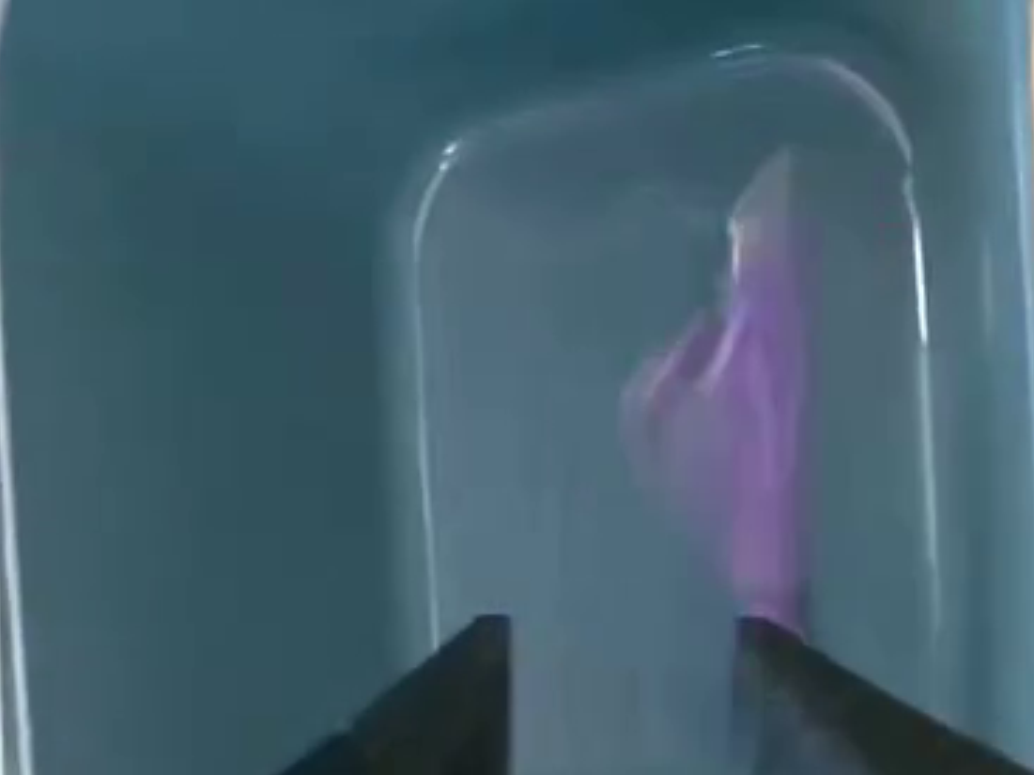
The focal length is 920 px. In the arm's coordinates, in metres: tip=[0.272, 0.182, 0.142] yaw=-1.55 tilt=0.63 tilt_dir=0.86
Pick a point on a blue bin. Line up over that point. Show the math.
Blue bin: pixel (159, 415)
Where the gripper would land: (860, 607)
Gap right in the image ≈ -0.144 m
Gap up in the image ≈ 0.048 m
Image right, in the arm's axes = (cos(yaw), sin(yaw)) = (cos(-1.55), sin(-1.55)) = (0.021, -1.000)
Image up, in the arm's axes = (-sin(yaw), cos(yaw)) = (1.000, 0.021)
Move = gap right × image right + gap up × image up = -0.144 × (0.021, -1.000) + 0.048 × (1.000, 0.021) = (0.045, 0.145) m
Goal = tip + move = (0.272, 0.182) + (0.045, 0.145) = (0.317, 0.327) m
Length of the move = √(0.045² + 0.145²) = 0.152 m
Lined up before moving (within 0.02 m)? 0.152 ≥ 0.02, so no
